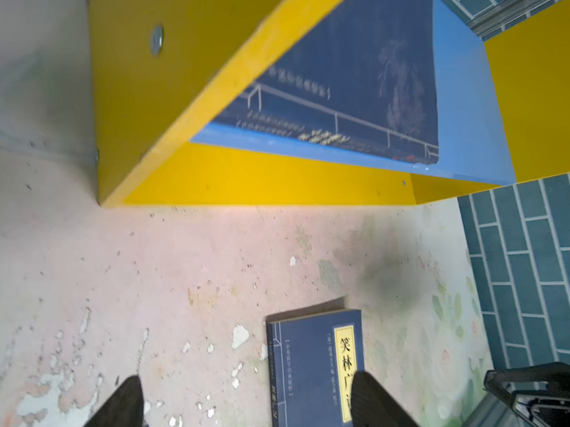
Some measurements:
The gripper lines up with the navy book at (317, 343) by moving to the right.
For the navy book at (317, 343) to end up where the yellow title label at (344, 334) is, the camera-frame move is 3.6cm to the right, 0.1cm up and 2.2cm forward.
